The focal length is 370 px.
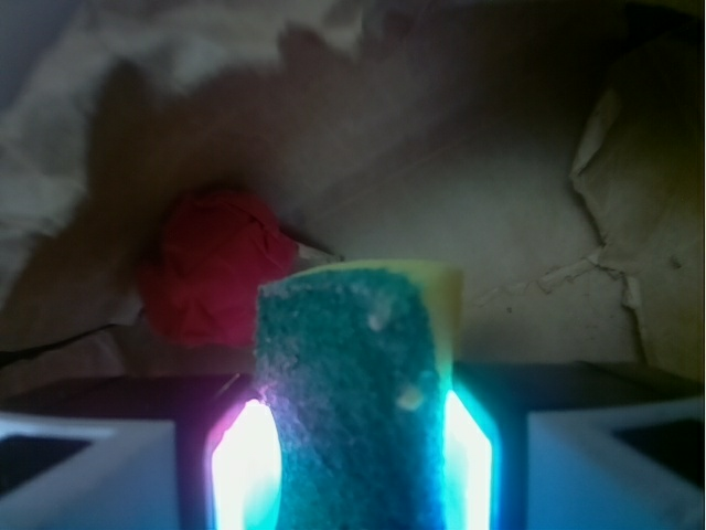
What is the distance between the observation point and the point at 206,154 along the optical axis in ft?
0.363

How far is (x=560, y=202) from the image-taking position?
0.135 metres

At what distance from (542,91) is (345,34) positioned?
0.084 m

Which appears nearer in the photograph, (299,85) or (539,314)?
(299,85)

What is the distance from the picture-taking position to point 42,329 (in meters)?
0.113

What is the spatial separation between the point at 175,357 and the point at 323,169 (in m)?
0.111

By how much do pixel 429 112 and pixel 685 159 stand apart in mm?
96

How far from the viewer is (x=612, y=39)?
0.391 feet

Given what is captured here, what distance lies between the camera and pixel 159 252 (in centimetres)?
12.2

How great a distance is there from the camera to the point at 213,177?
0.121 metres

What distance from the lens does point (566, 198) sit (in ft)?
0.442

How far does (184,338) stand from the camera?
0.119m

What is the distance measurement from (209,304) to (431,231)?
91 millimetres

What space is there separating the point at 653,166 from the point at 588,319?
0.200 feet

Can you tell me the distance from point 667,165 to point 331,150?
0.125m

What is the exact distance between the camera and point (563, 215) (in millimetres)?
135

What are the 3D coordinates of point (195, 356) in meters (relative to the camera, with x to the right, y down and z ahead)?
(-0.066, 0.041, 0.170)

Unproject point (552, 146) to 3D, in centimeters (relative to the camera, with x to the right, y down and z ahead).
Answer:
(8.3, -4.7, 13.5)

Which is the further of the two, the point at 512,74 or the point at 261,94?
the point at 512,74

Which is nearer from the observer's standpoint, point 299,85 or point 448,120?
point 299,85

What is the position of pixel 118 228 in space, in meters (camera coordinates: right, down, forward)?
(-0.066, -0.013, 0.108)
